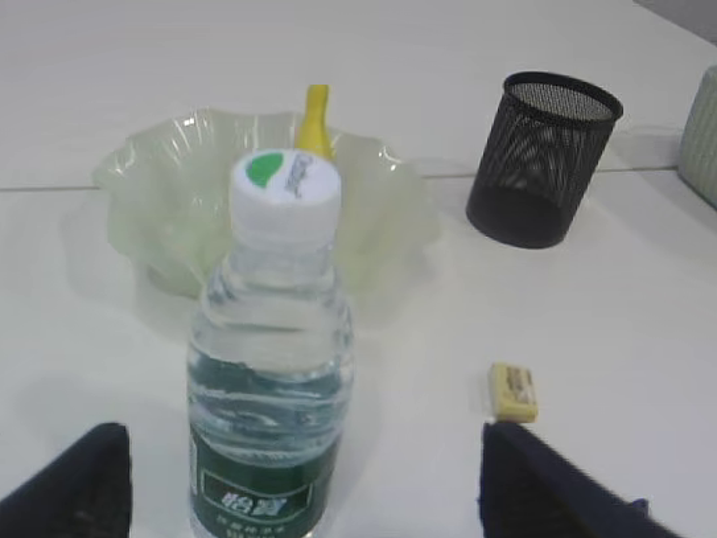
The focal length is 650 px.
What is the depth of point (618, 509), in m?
0.087
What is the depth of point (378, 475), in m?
0.323
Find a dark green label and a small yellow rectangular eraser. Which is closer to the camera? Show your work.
Dark green label: pixel (264, 492), depth: about 23.2 cm
Small yellow rectangular eraser: pixel (514, 391), depth: about 36.1 cm
Depths: 23.2 < 36.1
Closer to the camera: dark green label
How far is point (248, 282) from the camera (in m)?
0.192
